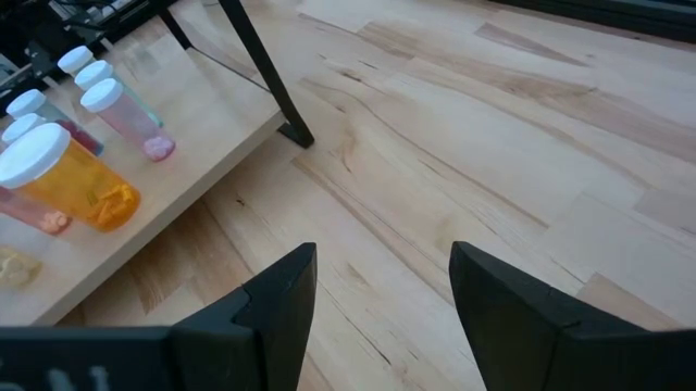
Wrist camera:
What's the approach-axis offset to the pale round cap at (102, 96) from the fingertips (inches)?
5.8 inches.
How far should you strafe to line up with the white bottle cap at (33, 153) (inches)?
Left 7.6 inches.
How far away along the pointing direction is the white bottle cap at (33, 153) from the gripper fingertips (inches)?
4.0 inches.
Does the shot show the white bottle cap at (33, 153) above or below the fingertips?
Above.
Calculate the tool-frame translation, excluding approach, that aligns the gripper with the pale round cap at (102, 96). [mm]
Left 176 millimeters, up 36 millimeters.
